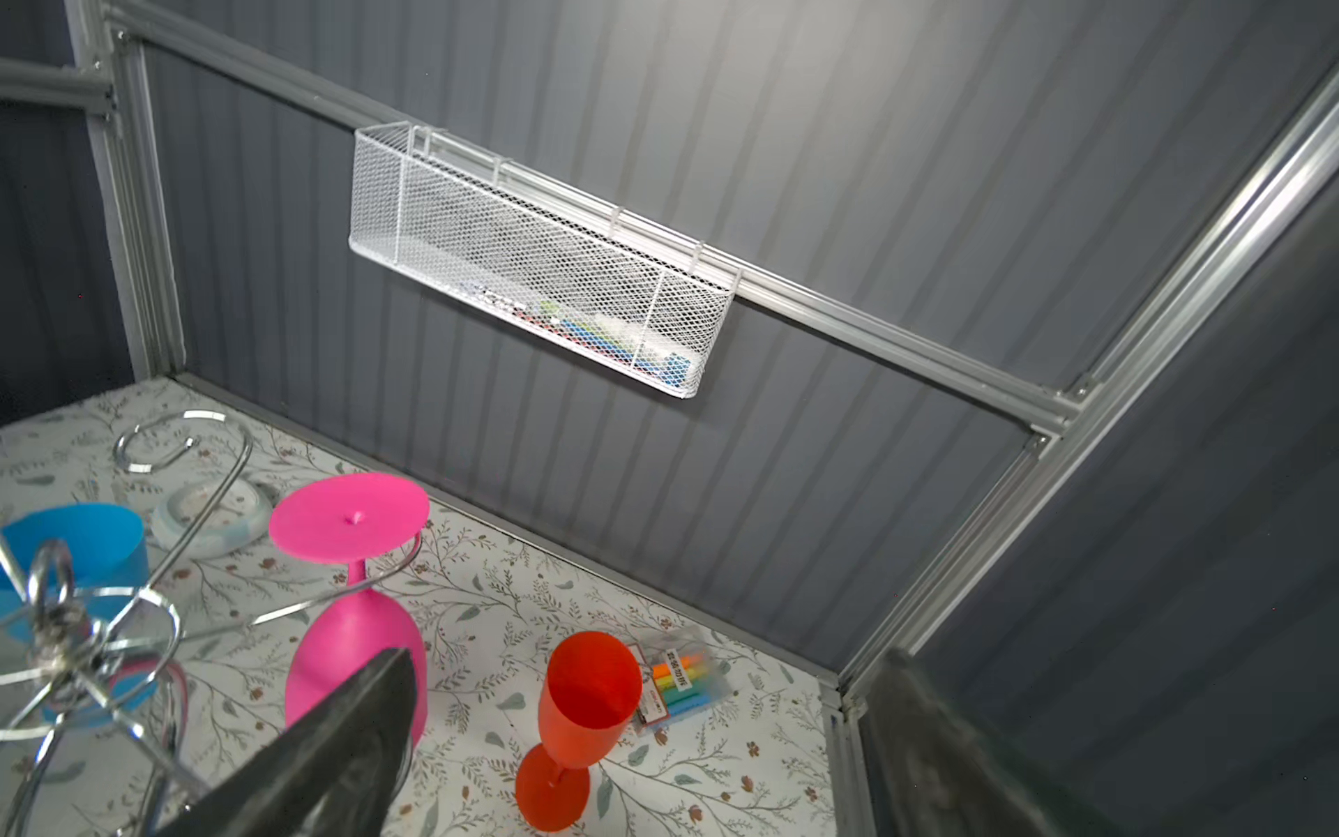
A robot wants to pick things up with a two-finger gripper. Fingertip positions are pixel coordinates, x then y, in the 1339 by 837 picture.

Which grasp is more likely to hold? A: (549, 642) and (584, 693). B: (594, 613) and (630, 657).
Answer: A

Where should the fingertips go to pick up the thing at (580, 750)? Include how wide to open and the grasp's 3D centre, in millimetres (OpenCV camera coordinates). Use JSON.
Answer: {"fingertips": [[539, 679], [630, 730]], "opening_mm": 90, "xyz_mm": [-54, 246, 416]}

